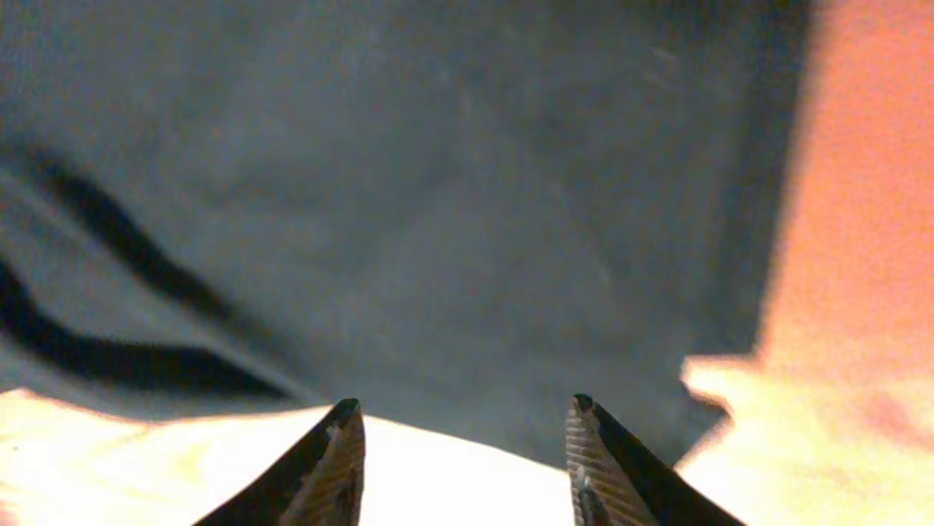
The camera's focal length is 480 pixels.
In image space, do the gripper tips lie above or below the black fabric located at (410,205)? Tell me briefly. In the photo, the gripper tips are below the black fabric located at (410,205).
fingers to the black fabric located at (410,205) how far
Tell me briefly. I estimate 14 centimeters.
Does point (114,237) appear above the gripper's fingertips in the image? Yes.
